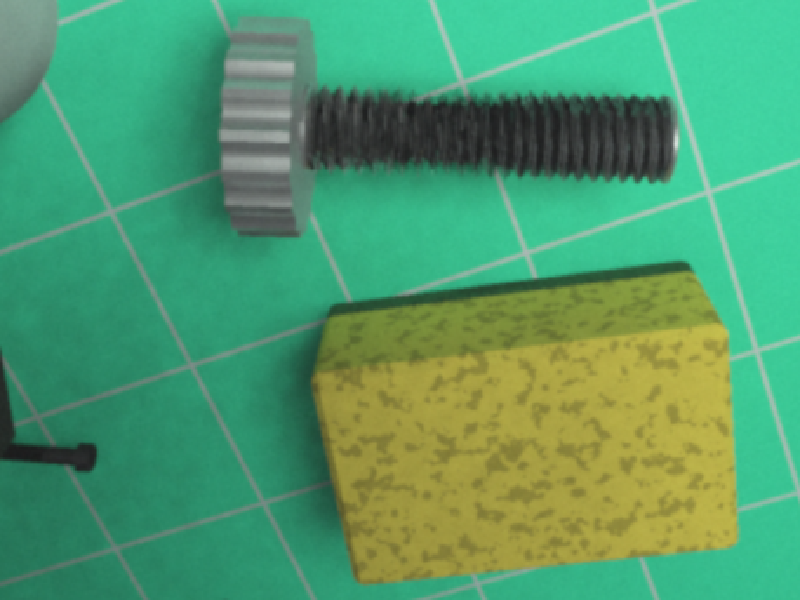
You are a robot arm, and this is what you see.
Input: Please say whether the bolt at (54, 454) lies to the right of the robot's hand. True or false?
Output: false
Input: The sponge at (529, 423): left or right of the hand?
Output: My answer: right.
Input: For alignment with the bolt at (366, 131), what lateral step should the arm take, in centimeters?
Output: Estimate: 1.4 centimeters left.
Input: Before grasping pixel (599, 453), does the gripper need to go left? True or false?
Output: false
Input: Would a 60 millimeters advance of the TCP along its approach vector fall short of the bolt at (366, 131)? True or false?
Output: true
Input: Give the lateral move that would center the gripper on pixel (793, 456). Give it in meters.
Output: 0.100 meters right or so.
